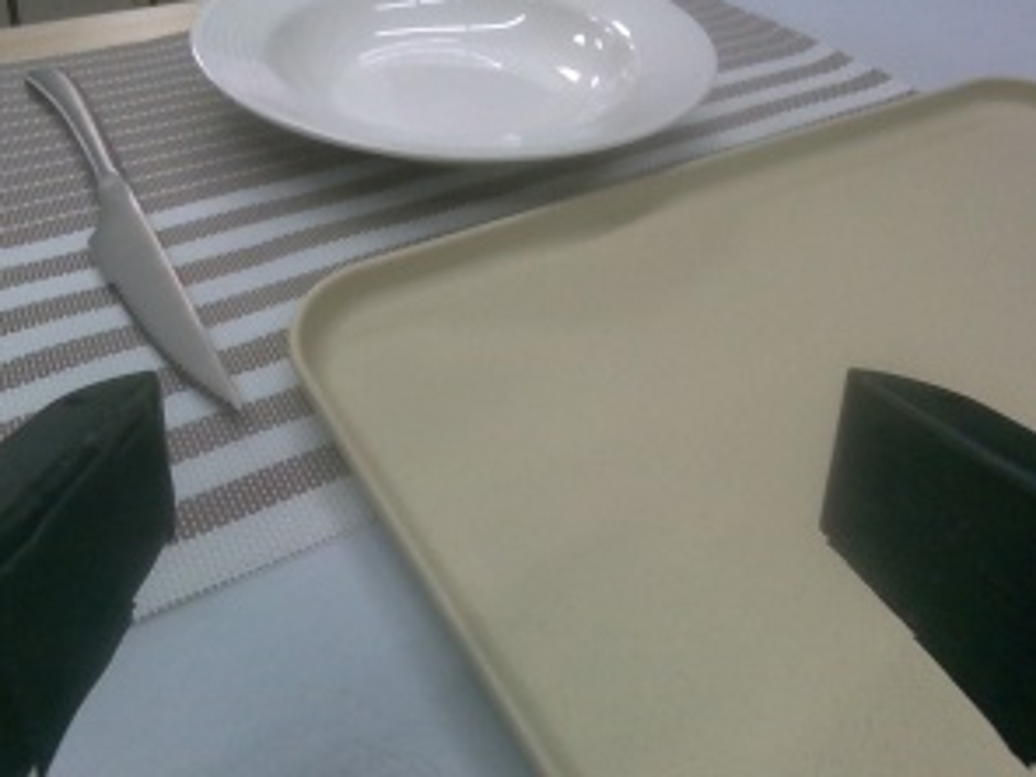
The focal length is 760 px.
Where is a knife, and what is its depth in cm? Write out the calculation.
Pixel: (141, 260)
Endpoints: (95, 262), (154, 232)
Size in pixels = sqrt((154 - 95)^2 + (262 - 232)^2) = 66 px
True size: about 2.1 cm
Depth = focal length * true size / size in pixels = 760 * 2.1 / 66 = 24.2 cm
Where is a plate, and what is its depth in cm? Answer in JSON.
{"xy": [453, 43], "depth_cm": 36.4}
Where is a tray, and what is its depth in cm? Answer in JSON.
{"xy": [733, 393], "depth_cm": 21.6}
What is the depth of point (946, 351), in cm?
23.3
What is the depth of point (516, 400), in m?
0.21
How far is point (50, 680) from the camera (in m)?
0.07
